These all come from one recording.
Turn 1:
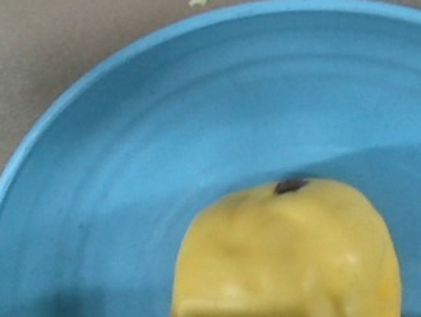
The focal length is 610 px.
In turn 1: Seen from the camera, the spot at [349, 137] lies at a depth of 16.1 cm.
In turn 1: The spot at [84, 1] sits 17.8 cm from the camera.
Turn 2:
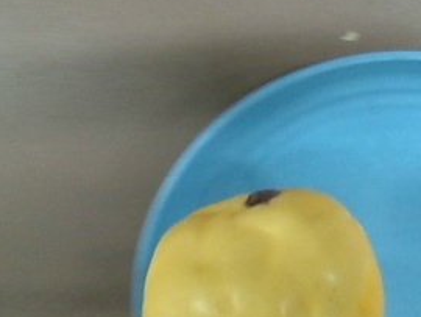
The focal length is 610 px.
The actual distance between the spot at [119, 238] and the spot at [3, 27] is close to 9.8 cm.
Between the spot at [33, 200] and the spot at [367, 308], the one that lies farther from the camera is the spot at [33, 200].
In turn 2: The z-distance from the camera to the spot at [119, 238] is 26.0 cm.
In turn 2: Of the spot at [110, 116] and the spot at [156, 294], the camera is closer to the spot at [156, 294].
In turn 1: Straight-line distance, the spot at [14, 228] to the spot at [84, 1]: 6.7 cm.
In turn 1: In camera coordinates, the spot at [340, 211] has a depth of 13.8 cm.
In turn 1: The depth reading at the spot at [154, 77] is 16.0 cm.
